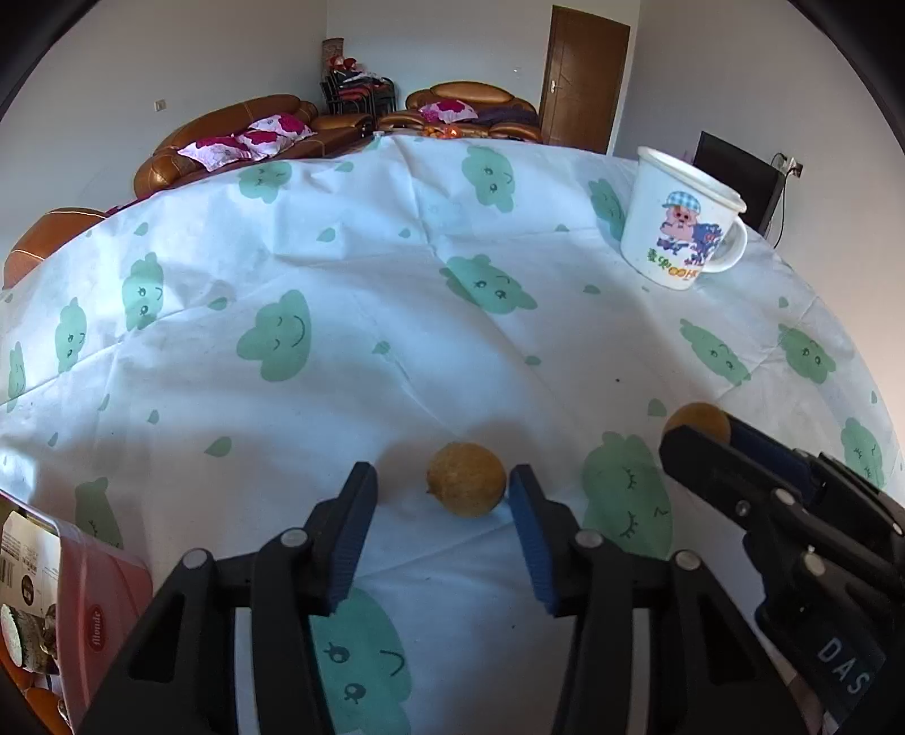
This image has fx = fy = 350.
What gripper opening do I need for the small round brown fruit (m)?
0.026 m.
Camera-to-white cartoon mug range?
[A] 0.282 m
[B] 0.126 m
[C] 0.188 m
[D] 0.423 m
[C] 0.188 m
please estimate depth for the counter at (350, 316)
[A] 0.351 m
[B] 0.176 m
[B] 0.176 m
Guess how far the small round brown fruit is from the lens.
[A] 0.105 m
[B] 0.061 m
[A] 0.105 m
